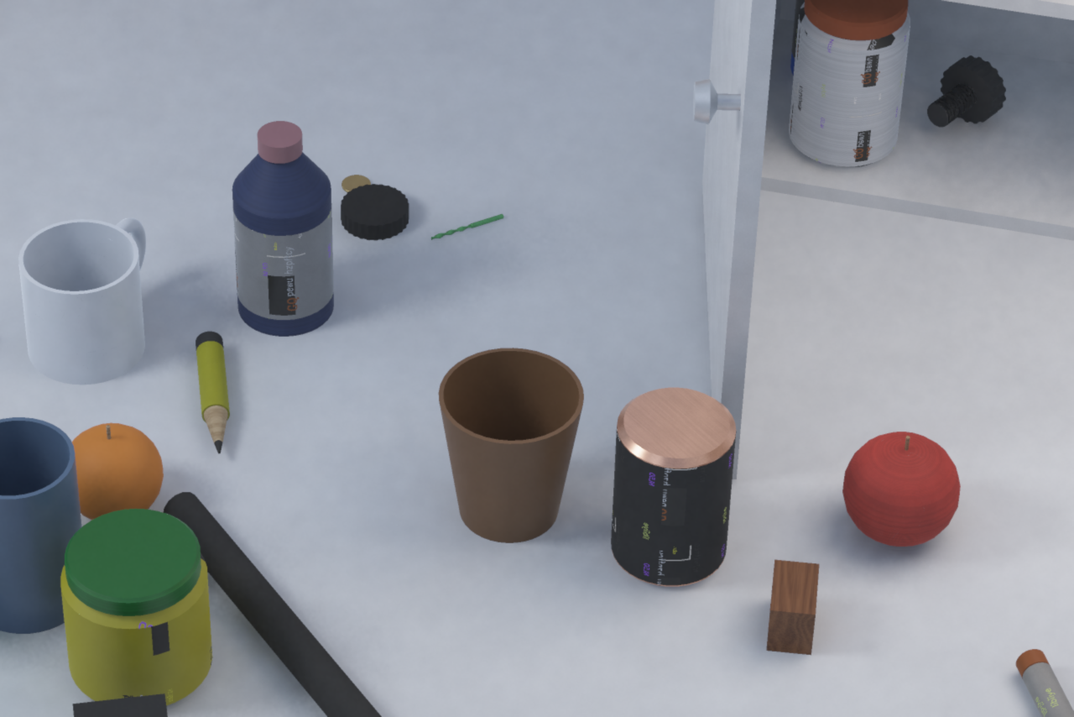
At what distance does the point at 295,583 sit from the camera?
2.09 m

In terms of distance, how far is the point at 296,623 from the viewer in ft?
6.65

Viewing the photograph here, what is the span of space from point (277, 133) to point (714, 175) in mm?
301

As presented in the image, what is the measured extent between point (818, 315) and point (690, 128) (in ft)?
0.75

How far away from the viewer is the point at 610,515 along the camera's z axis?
7.028ft

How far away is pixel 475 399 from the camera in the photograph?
2.12 metres

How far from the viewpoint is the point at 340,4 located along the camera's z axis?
8.448ft

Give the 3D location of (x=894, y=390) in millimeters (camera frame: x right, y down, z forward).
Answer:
(242, 22, 2241)

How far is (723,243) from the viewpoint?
84.07 inches

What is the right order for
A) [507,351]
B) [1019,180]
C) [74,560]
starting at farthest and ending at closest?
[1019,180] → [507,351] → [74,560]

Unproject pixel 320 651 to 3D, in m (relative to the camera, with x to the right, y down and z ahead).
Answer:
(-0.132, 0.178, 2.009)

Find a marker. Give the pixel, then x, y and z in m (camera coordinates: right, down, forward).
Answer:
(212,384), at (-0.216, 0.018, 2.202)

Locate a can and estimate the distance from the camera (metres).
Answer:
(672, 486), 2.032 metres

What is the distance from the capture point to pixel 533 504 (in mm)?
2095

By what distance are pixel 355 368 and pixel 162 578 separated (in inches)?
13.13

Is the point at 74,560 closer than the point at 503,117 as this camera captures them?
Yes

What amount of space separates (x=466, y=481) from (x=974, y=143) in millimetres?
556

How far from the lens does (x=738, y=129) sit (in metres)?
2.01

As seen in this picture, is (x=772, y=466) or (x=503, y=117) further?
(x=503, y=117)
